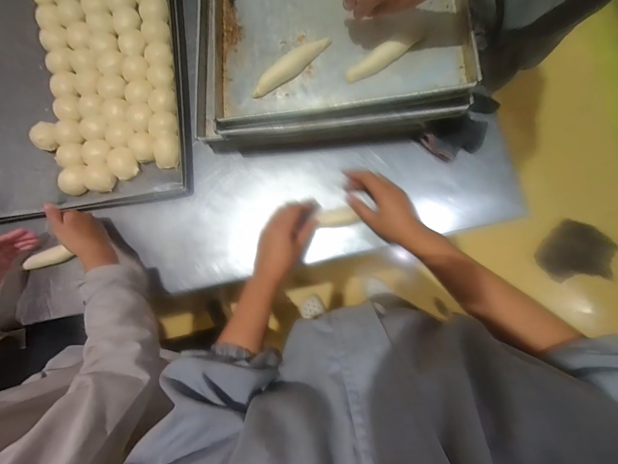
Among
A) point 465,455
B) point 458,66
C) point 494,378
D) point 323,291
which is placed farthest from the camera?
point 323,291

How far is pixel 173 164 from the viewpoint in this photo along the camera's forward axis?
0.53 m

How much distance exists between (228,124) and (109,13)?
0.35 metres

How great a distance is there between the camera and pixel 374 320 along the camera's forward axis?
0.27 meters

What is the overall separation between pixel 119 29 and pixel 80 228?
372 mm

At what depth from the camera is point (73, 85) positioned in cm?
53.9

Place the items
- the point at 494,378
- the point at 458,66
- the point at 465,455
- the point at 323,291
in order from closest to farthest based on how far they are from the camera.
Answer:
the point at 465,455, the point at 494,378, the point at 458,66, the point at 323,291

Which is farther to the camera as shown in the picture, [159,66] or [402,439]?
[159,66]

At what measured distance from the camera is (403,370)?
8.51 inches

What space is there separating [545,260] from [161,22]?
5.225 feet

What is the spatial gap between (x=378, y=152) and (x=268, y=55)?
241 mm

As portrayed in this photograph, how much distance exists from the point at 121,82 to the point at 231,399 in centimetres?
56.0

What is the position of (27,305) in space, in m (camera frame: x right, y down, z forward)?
(-0.520, 0.136, 0.547)

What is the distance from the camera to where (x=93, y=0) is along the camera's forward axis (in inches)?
21.74

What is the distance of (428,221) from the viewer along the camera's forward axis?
1.757ft

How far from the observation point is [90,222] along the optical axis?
1.581 ft

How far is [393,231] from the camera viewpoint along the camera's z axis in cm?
44.1

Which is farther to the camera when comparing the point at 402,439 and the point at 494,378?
the point at 494,378

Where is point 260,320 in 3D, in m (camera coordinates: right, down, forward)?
(-0.067, 0.122, 0.406)

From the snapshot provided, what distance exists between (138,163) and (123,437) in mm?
418

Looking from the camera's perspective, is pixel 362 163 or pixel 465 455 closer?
pixel 465 455

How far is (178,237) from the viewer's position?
53.7 cm

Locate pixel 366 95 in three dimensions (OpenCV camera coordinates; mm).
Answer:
(85, -202, 440)
